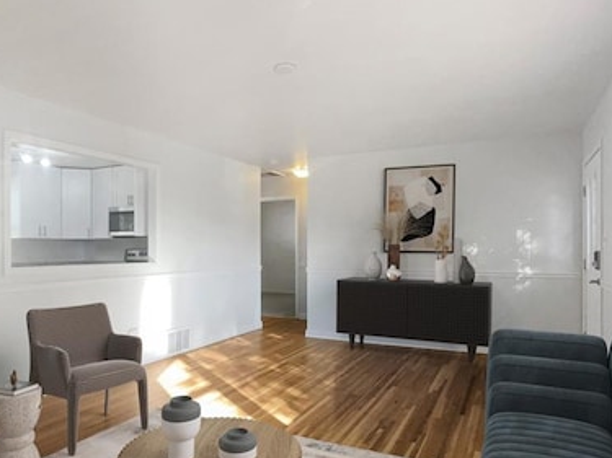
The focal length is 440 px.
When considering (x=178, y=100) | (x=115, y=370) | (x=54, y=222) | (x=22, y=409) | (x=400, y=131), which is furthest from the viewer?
(x=54, y=222)

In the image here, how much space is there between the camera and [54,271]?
3.85m

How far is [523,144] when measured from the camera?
5.02 metres

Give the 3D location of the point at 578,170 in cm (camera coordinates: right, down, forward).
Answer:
(299, -63, 475)

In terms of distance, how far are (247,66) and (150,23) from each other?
2.33ft

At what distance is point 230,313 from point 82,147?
291 centimetres

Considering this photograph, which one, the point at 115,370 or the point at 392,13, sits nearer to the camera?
the point at 392,13

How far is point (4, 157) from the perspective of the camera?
11.6 feet

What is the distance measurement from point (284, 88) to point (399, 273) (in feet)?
9.25

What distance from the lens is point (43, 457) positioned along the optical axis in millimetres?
2481

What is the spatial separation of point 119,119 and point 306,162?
271 cm

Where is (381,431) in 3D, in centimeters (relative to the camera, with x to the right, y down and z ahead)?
(51, 137, 284)

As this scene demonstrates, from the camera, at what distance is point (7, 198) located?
3.51 m

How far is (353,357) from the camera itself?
4.86 metres

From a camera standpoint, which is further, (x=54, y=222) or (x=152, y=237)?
(x=54, y=222)

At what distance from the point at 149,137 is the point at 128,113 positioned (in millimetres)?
680

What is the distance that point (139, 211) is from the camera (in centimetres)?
500

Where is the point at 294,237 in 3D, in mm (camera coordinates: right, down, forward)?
(-199, 171, 7934)

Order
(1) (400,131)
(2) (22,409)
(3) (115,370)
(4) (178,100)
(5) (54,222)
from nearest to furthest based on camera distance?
(2) (22,409) → (3) (115,370) → (4) (178,100) → (1) (400,131) → (5) (54,222)

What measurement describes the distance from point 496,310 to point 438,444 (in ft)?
9.30

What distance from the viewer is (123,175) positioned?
5473mm

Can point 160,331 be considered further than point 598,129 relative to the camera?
Yes

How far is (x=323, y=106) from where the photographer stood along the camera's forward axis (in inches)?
154
